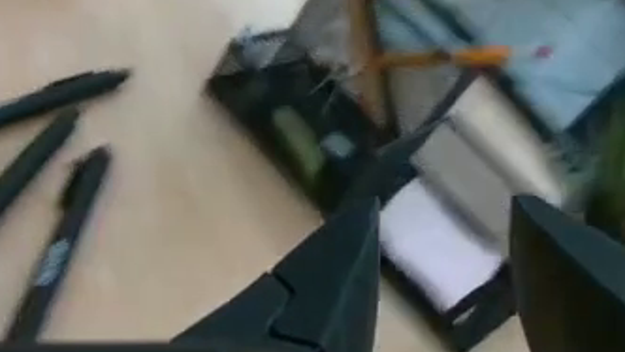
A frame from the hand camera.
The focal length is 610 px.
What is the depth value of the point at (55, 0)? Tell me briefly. That's 0.340m.
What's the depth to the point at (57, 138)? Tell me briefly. 0.272m.
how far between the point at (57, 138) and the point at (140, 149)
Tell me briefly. Around 0.039m.
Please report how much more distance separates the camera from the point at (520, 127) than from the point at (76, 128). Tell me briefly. Just about 0.281m.
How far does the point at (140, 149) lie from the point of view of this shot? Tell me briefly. It's roughly 0.299m from the lens.
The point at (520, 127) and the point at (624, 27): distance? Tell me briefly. Close to 4.528m.
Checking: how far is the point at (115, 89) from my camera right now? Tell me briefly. 0.318m or so.
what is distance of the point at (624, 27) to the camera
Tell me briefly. That's 4.369m.
